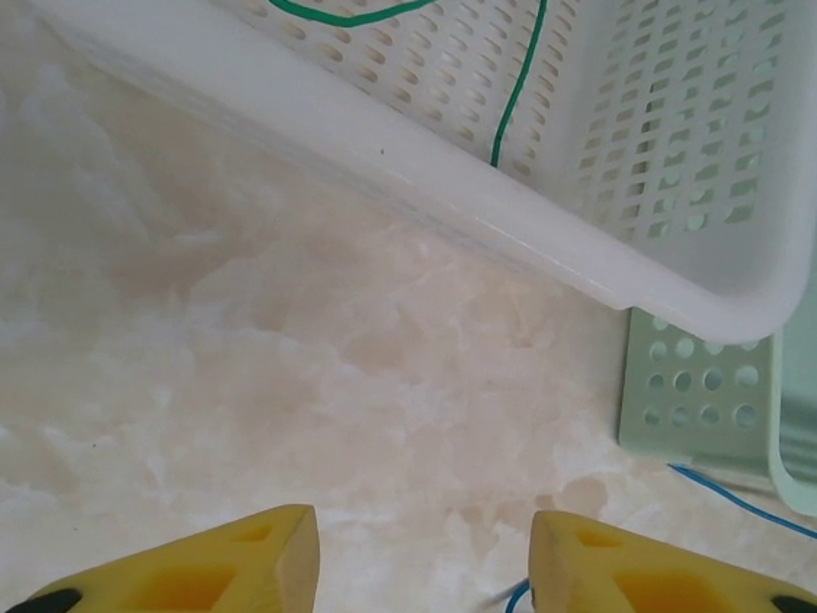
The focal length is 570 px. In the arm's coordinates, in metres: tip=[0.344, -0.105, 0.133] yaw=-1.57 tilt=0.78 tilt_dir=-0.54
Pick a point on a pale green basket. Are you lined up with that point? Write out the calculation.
Pale green basket: pixel (794, 410)
Going straight down, the gripper lands at: (267, 481)
Error right in the picture ≈ 0.291 m
Error up in the picture ≈ 0.033 m
Picture right, in the arm's axes = (cos(yaw), sin(yaw)) = (cos(-1.57), sin(-1.57)) = (0.001, -1.000)
Picture up, in the arm's axes = (-sin(yaw), cos(yaw)) = (1.000, 0.001)
Move = error right · picture right + error up · picture up = 0.291 · (0.001, -1.000) + 0.033 · (1.000, 0.001) = (0.033, -0.291) m
Target = tip + move = (0.344, -0.105) + (0.033, -0.291) = (0.377, -0.396) m
Distance to move = √(0.033² + (-0.291)²) = 0.293 m
Lined up (within 0.02 m)? 0.293 ≥ 0.02, so no
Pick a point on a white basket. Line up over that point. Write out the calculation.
White basket: pixel (654, 185)
Going straight down, the gripper lands at: (267, 481)
Error right in the picture ≈ 0.125 m
Error up in the picture ≈ 0.111 m
Picture right, in the arm's axes = (cos(yaw), sin(yaw)) = (cos(-1.57), sin(-1.57)) = (0.001, -1.000)
Picture up, in the arm's axes = (-sin(yaw), cos(yaw)) = (1.000, 0.001)
Move = error right · picture right + error up · picture up = 0.125 · (0.001, -1.000) + 0.111 · (1.000, 0.001) = (0.111, -0.125) m
Target = tip + move = (0.344, -0.105) + (0.111, -0.125) = (0.455, -0.230) m
Distance to move = √(0.111² + (-0.125)²) = 0.167 m
Lined up before the move (within 0.02 m)? 0.167 ≥ 0.02, so no
